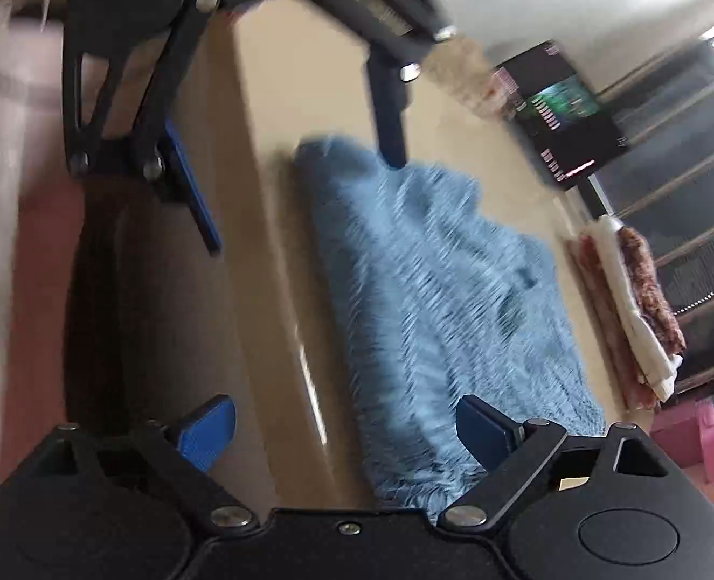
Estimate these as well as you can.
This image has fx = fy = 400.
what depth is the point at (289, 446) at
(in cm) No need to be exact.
15 cm

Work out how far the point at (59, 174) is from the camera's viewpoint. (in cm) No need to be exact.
27 cm

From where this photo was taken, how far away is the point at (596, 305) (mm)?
499 mm

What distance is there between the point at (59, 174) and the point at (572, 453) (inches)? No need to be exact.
15 in

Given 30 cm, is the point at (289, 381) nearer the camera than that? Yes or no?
Yes

